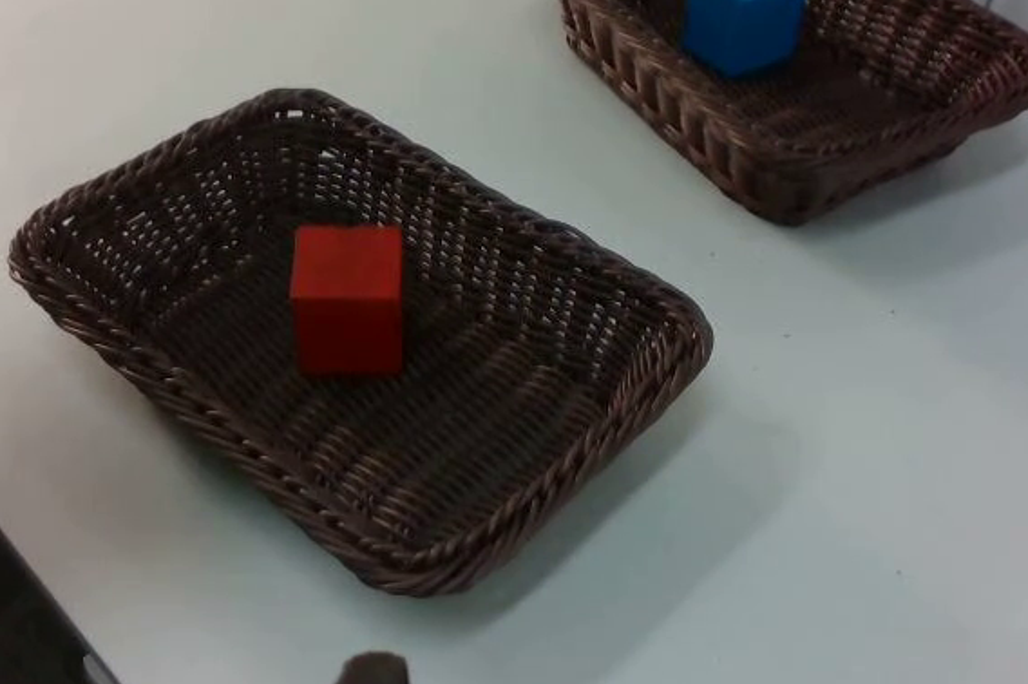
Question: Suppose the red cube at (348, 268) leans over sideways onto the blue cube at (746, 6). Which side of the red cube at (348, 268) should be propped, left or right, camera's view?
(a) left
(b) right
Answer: b

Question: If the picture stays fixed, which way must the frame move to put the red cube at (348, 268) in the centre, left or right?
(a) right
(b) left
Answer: b

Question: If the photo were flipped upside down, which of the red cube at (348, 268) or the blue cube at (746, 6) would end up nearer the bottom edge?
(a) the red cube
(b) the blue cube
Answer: b

